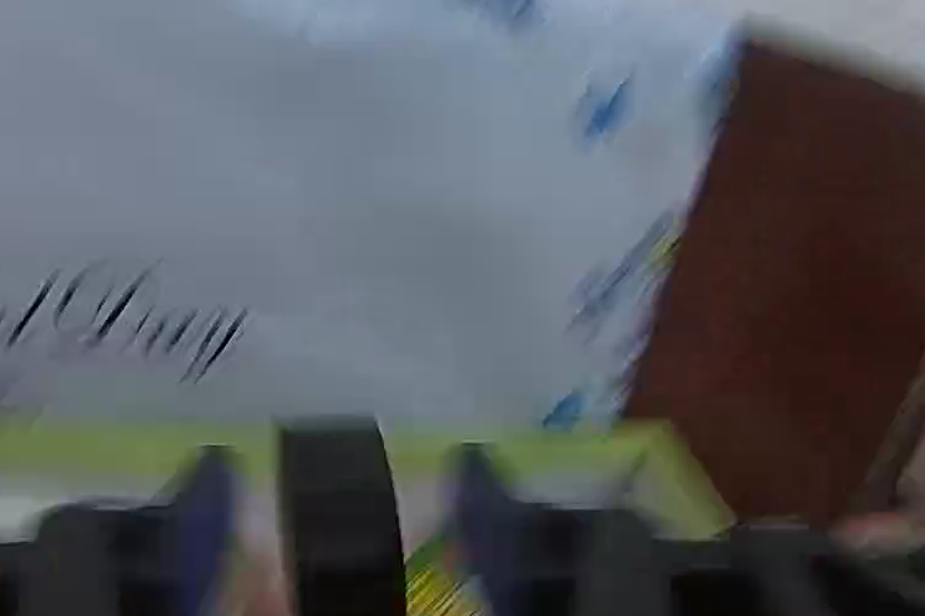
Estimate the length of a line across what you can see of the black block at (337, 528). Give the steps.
Real size ≈ 1.7 cm
Opposite edges: (282, 535), (400, 522)
Apparent size = √((400 − 282)² + (535 − 522)²) = 119 px
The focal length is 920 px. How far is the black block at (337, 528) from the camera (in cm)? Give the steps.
Depth = focal length × real size / apparent size = 920 × 1.7 / 119 = 13.1 cm
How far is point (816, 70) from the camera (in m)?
0.305
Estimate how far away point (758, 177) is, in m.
0.316
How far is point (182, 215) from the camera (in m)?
0.254
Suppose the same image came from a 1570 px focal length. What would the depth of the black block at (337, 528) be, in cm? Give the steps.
Depth = focal length × real size / apparent size = 1570 × 1.7 / 119 = 22.4 cm
